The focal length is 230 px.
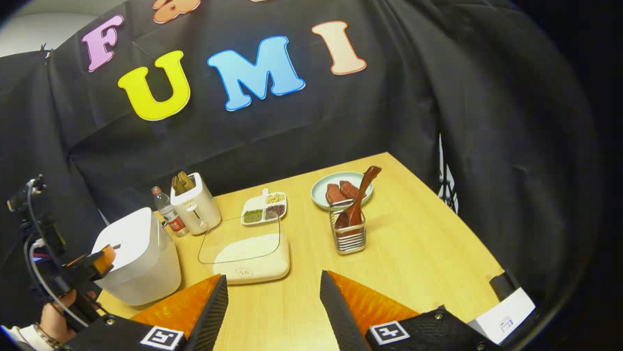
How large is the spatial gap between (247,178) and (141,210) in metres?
0.509

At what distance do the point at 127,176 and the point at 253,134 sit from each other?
26.05 inches

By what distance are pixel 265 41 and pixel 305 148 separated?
1.848 feet

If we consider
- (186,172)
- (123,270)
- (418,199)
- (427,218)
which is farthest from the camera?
(186,172)

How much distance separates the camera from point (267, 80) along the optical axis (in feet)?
2.705

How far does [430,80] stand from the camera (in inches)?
29.93

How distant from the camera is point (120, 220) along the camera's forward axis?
512mm

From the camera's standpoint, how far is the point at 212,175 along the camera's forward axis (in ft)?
3.028

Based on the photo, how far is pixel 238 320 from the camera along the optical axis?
0.369m

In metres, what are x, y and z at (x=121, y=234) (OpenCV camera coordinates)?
(-0.558, 0.201, 0.458)

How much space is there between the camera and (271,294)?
0.434 metres

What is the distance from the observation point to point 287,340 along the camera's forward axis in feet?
1.041

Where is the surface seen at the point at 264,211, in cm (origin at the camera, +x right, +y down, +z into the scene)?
(-15.6, 13.9, 72.4)

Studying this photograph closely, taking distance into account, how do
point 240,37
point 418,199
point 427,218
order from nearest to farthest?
point 427,218
point 418,199
point 240,37

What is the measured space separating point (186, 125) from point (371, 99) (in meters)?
0.814

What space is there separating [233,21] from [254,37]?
136 mm

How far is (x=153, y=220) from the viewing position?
1.605ft

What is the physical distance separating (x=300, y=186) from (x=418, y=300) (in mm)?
620

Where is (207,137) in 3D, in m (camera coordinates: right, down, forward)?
(-0.431, -0.190, 0.850)

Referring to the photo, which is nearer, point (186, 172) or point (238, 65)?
point (238, 65)

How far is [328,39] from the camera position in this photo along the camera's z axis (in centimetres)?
78.9

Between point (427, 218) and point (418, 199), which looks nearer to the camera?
point (427, 218)
